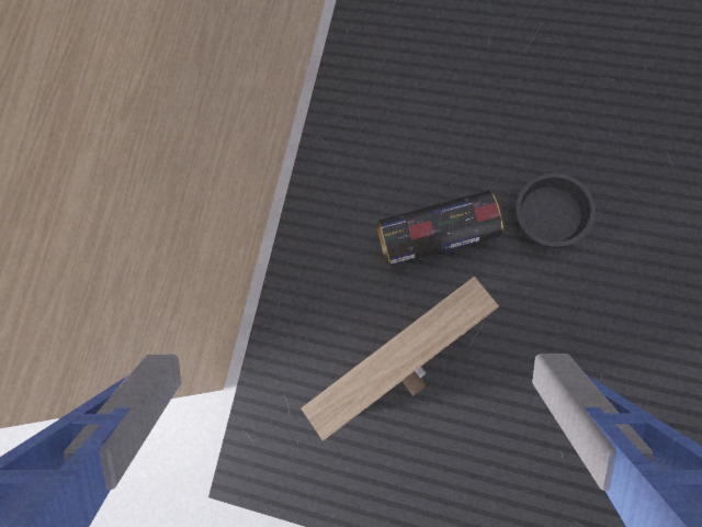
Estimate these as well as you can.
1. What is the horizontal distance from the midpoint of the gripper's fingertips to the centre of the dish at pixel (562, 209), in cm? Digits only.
23.4
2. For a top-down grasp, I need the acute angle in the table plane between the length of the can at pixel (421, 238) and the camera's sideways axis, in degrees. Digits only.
14
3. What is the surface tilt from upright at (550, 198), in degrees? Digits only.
90
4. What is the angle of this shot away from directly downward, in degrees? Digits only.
13
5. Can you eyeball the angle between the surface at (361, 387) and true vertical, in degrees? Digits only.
90
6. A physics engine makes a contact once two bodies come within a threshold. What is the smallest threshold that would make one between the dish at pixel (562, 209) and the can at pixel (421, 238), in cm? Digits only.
1.8
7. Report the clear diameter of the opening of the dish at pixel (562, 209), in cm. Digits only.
7.3
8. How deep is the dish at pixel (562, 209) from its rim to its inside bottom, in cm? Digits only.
2.0
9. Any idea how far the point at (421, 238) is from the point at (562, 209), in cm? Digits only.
17.0
